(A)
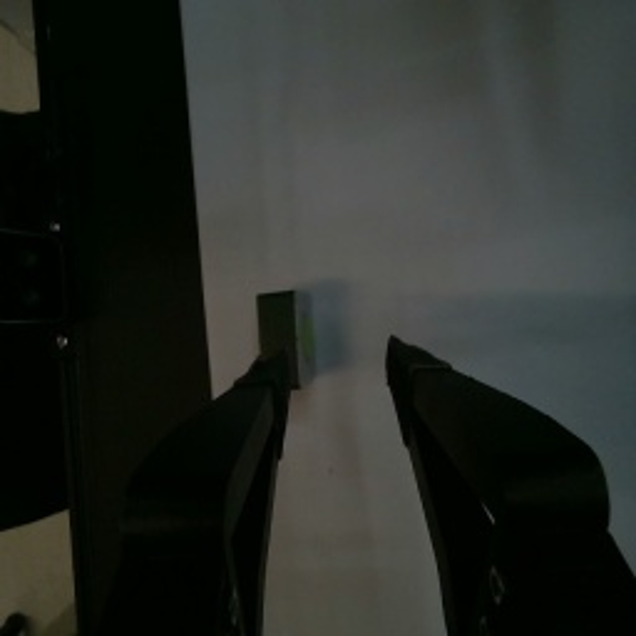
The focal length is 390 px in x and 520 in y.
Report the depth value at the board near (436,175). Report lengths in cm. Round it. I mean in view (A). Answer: 21
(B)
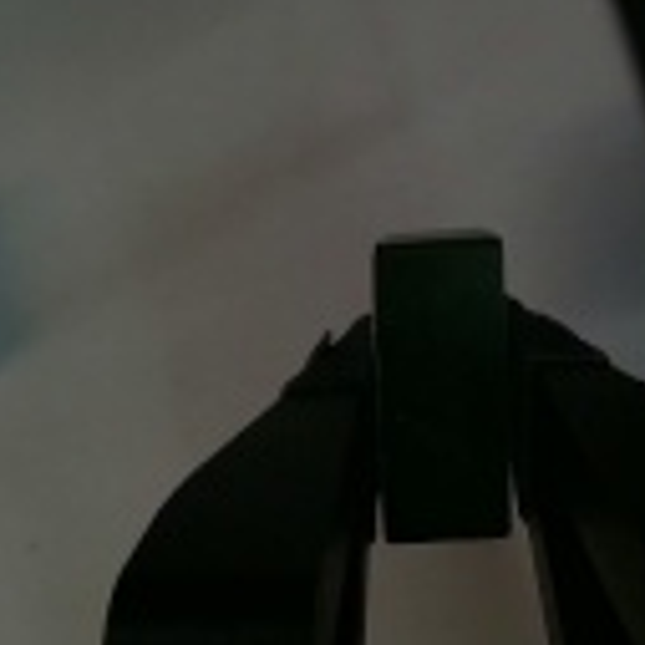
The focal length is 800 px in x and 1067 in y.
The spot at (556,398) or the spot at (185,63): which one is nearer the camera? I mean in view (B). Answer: spot at (556,398)
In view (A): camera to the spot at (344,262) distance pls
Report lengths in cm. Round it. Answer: 22
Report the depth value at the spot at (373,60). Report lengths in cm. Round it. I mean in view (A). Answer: 22
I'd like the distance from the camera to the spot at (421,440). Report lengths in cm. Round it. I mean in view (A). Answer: 12
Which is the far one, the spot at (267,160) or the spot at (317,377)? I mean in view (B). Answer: spot at (267,160)
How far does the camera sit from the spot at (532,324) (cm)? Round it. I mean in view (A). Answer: 20
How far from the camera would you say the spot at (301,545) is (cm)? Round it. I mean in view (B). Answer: 8
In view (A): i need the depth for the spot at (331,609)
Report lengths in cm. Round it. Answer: 22
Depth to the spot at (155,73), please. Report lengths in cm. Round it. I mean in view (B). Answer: 25
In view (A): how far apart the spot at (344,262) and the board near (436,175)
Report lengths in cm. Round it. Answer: 6
